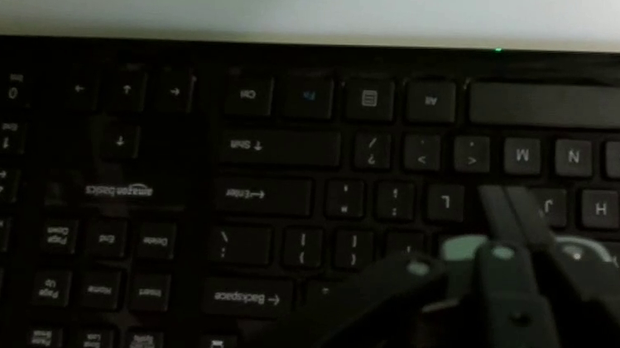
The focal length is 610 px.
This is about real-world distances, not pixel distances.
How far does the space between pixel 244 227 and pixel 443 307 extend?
0.411 ft

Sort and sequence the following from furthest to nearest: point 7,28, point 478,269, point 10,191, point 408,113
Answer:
point 7,28, point 10,191, point 408,113, point 478,269

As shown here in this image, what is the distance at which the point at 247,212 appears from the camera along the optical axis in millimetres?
235

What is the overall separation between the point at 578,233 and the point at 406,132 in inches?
2.91

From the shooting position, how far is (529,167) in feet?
0.72

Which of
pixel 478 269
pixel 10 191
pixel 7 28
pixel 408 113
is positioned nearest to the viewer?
pixel 478 269

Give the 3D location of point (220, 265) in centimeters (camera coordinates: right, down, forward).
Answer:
(-3.3, 3.4, 23.5)

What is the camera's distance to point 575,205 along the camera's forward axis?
0.707 feet

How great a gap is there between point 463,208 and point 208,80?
11.3cm

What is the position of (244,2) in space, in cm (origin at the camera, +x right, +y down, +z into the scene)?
(-2.7, -7.3, 26.3)

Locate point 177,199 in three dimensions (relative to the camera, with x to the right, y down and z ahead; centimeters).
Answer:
(-5.0, 1.0, 24.2)

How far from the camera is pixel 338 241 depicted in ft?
0.74

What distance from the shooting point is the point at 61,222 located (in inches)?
9.70

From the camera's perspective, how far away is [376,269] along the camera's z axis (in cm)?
12.0

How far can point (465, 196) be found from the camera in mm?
224

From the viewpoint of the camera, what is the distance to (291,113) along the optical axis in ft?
0.78

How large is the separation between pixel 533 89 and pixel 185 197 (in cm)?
14.0

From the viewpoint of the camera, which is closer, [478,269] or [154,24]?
[478,269]

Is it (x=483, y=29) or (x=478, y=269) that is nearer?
(x=478, y=269)

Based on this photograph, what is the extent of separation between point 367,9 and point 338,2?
1.2cm

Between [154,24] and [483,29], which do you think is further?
[154,24]

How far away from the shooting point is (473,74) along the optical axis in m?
0.23

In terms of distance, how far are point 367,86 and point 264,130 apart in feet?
0.14
